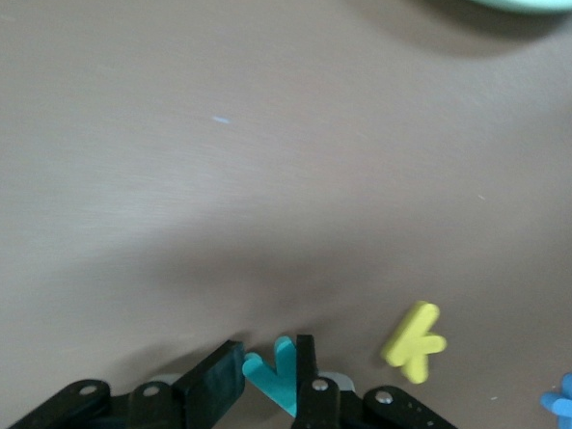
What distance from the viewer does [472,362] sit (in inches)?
7.23

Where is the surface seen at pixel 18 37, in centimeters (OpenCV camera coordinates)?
(-11.1, -7.4, 15.5)

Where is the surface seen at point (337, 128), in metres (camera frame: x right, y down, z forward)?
(0.024, -0.040, 0.176)

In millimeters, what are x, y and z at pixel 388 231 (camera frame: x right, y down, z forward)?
(49, 8, 179)

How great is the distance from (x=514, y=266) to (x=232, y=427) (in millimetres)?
158

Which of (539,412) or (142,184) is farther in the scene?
(539,412)

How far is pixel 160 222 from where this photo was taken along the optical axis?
16.2 cm

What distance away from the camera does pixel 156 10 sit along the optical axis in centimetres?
16.4

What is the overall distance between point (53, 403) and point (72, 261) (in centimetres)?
6.4

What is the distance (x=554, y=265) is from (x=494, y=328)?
4.7 cm

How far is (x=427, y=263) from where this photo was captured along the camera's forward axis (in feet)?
0.59

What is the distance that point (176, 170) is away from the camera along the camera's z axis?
0.536 feet

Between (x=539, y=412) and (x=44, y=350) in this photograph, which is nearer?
(x=44, y=350)

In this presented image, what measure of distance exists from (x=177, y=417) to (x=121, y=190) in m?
0.10

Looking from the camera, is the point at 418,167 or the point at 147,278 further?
the point at 418,167

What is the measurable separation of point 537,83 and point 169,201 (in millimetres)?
197

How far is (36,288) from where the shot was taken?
0.15 m

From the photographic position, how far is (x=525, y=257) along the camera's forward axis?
7.50 inches

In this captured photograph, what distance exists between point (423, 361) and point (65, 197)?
17.5 cm

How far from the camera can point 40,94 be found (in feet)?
0.51

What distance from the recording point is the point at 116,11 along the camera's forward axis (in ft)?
0.53
